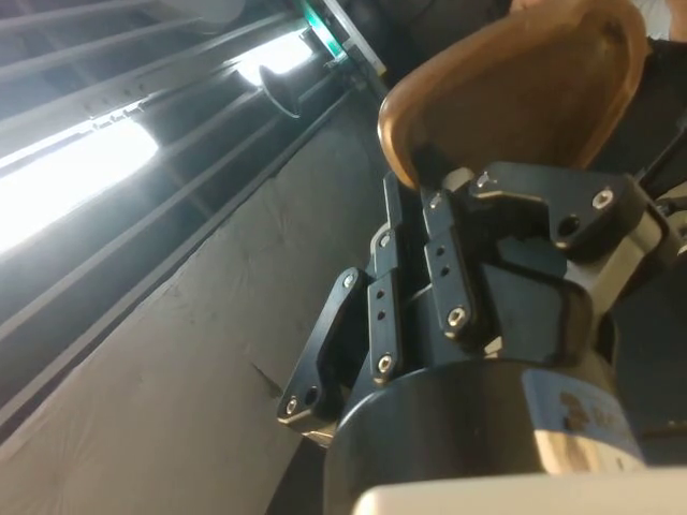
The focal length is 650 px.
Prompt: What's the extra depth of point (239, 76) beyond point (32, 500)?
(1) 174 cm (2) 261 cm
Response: 1

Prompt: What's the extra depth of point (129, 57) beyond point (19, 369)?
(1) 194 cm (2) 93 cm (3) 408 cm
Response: 2

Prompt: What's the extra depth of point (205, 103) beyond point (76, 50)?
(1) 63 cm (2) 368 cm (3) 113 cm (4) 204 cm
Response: 1

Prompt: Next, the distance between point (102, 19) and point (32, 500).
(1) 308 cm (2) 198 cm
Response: 2

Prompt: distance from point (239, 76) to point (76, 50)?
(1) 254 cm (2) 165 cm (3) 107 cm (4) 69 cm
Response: 3

